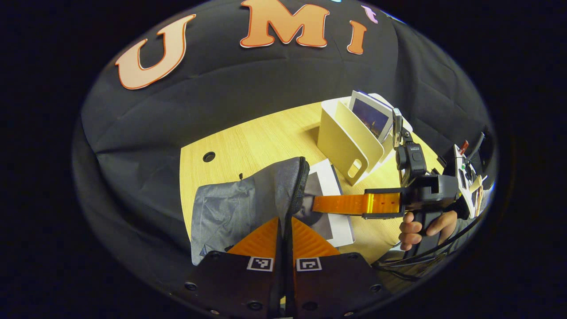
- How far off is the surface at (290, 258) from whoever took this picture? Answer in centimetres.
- 7.1 centimetres.
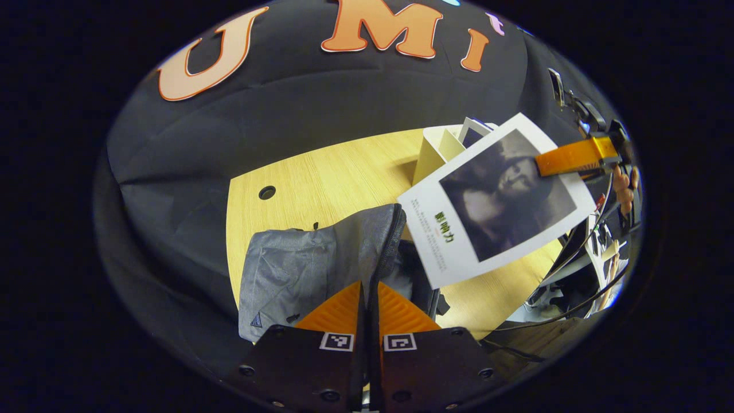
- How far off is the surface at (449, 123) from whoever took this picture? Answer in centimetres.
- 65.8 centimetres.
